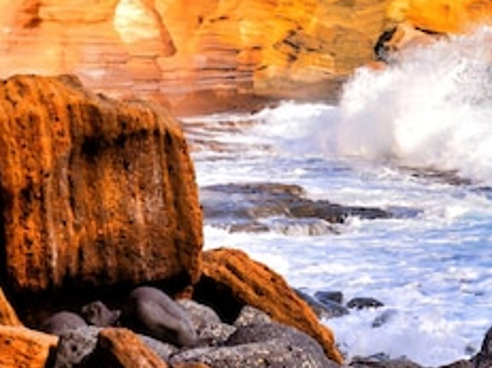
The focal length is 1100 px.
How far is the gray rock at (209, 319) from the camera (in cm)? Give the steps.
Endpoints: (176, 301), (225, 341)
True span ≈ 35.8 cm
Apparent span = √((225 - 176)² + (341 - 301)²) = 63 px
Depth = focal length × true span / apparent span = 1100 × 35.8 / 63 = 625.1 cm
